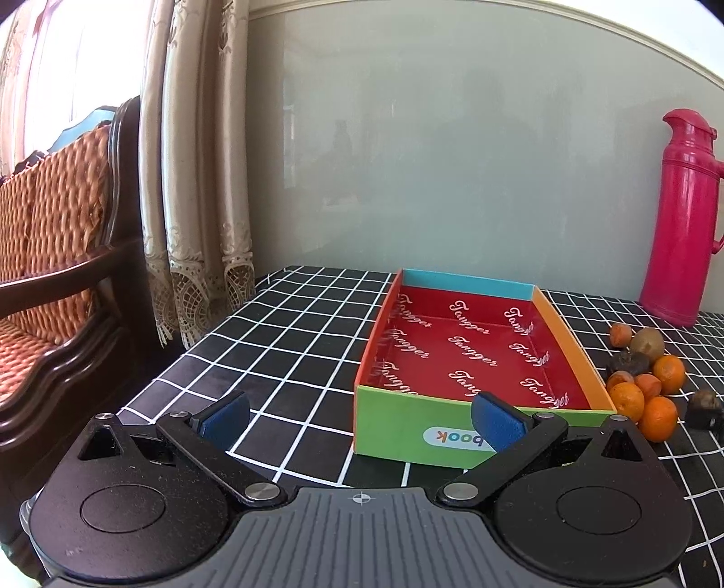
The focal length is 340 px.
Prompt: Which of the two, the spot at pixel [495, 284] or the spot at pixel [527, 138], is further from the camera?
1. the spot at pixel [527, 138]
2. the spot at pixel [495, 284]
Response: 1

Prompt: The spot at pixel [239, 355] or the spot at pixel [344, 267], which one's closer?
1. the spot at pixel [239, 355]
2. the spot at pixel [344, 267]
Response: 1

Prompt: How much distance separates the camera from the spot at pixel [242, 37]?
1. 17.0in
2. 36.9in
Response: 1

